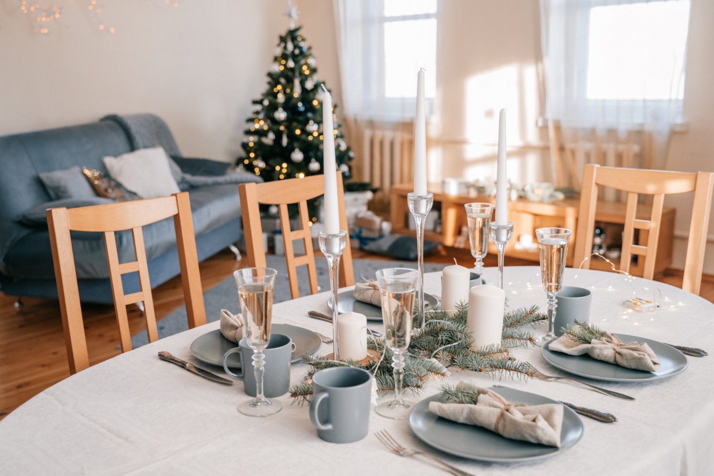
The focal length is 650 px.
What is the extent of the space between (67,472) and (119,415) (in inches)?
6.0

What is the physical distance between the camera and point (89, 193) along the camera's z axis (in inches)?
140

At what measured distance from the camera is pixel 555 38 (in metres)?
4.10

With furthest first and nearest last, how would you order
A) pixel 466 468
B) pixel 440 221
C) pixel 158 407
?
1. pixel 440 221
2. pixel 158 407
3. pixel 466 468

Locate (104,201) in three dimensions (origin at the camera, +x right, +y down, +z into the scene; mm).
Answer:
(-1239, -181, 3205)

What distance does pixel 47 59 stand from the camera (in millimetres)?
4027

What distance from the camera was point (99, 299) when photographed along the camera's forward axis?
315cm

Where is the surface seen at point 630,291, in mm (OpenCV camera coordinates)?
(653, 129, 1562)

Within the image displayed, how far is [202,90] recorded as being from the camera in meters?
5.13

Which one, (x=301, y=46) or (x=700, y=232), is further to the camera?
(x=301, y=46)

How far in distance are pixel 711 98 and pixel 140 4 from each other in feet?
12.2

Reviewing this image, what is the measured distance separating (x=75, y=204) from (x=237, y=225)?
149cm

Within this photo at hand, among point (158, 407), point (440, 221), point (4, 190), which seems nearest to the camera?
point (158, 407)

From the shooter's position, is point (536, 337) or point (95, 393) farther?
point (536, 337)

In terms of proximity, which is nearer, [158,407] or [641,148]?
[158,407]

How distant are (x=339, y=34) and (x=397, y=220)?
1.66 metres

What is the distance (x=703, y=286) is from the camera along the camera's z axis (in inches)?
144

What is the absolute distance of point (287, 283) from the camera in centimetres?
377

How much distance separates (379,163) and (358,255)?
3.42 feet

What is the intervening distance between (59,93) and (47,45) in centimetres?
29

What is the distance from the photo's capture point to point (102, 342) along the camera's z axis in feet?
9.82

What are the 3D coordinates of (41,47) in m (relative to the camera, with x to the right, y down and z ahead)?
(-1.93, -1.17, 3.99)

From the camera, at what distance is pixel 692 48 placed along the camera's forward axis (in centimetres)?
365
